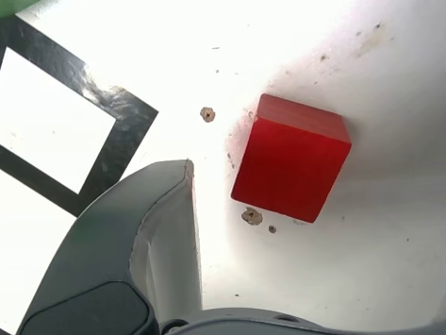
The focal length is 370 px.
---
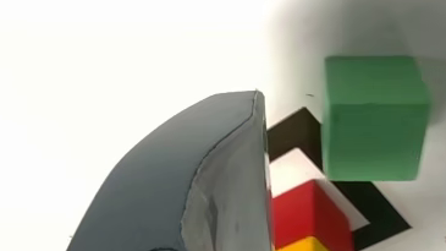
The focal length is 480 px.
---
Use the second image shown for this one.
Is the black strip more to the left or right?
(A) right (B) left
(A) right

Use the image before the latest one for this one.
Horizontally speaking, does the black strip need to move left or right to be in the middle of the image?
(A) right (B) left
(A) right

